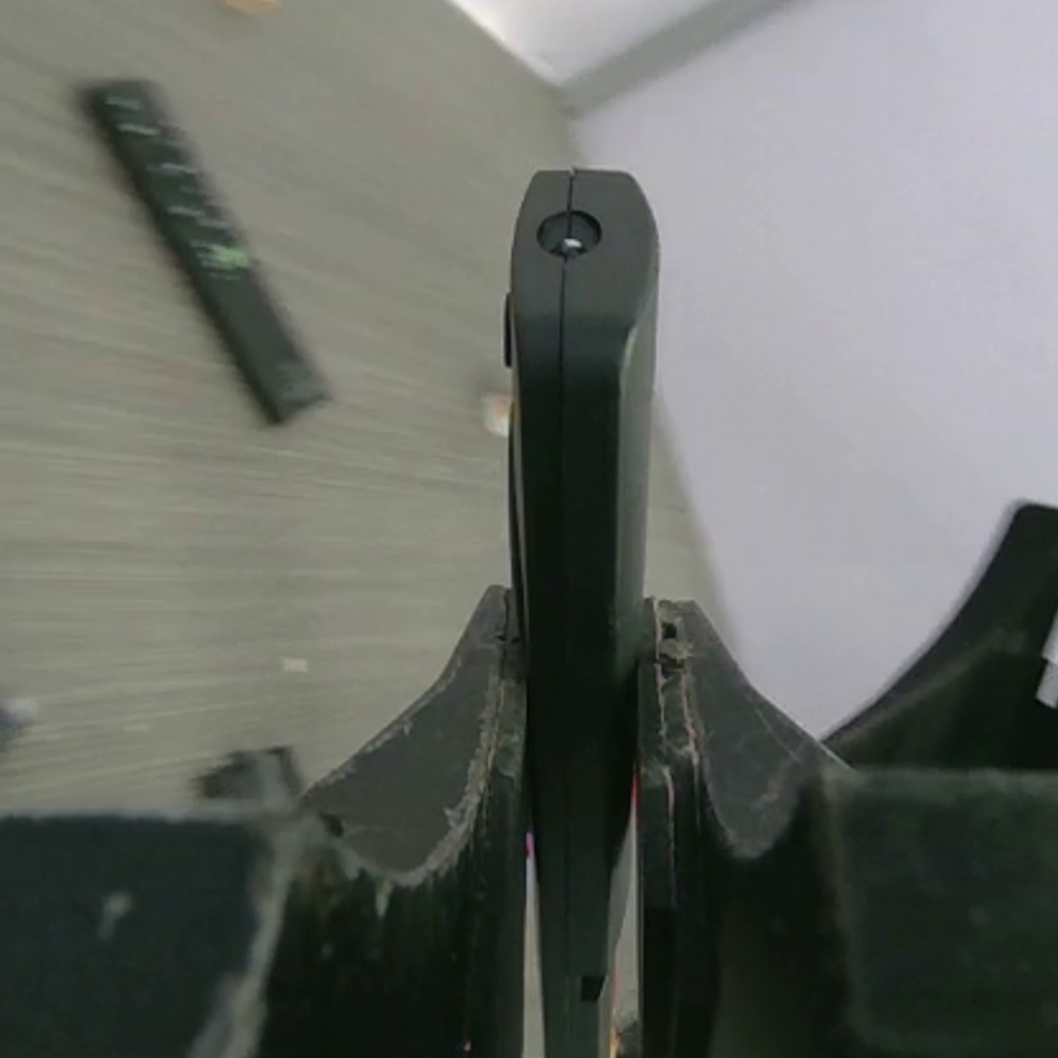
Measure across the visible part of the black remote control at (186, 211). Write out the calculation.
True size ~ 14.9 cm
Edges: (111, 81), (303, 411)
Size in pixels = sqrt((303 - 111)**2 + (411 - 81)**2) = 382 px
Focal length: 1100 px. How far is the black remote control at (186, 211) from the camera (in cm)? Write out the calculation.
Depth = focal length * true size / size in pixels = 1100 * 14.9 / 382 = 42.9 cm
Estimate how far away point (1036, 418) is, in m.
0.842
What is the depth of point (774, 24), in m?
0.972
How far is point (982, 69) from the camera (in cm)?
89.1
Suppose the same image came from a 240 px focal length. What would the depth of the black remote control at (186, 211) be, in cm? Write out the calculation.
Depth = focal length * true size / size in pixels = 240 * 14.9 / 382 = 9.4 cm
